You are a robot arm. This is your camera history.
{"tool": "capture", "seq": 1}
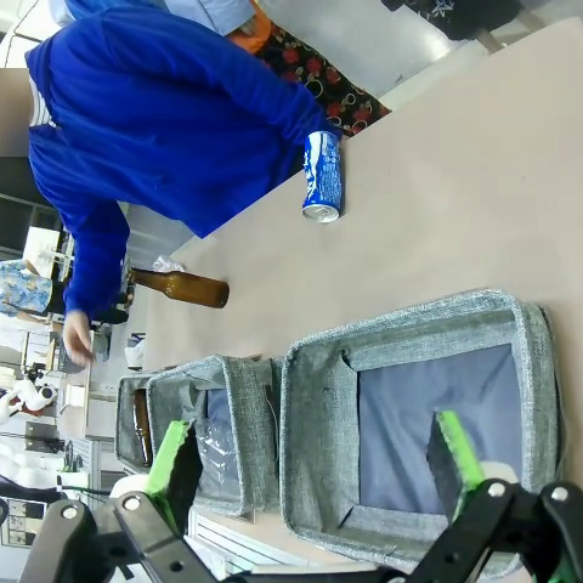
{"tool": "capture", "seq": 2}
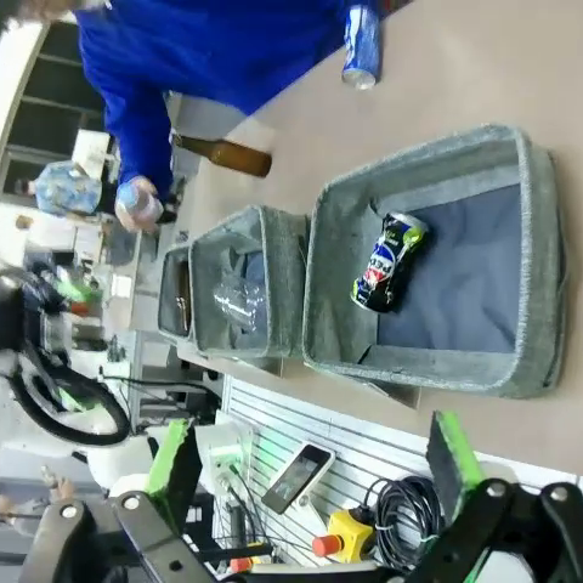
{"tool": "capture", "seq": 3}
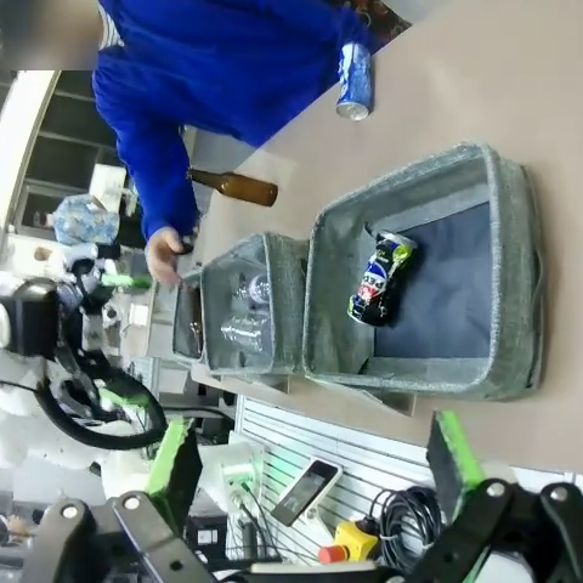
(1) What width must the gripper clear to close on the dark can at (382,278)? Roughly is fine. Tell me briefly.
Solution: The dark can at (382,278) is roughly 4 cm across.
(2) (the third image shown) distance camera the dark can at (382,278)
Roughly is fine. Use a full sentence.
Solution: The range from the camera to the dark can at (382,278) is 50 cm.
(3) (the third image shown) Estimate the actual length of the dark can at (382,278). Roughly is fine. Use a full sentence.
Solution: Based on the photo, the length of the dark can at (382,278) is estimated at 11 cm.
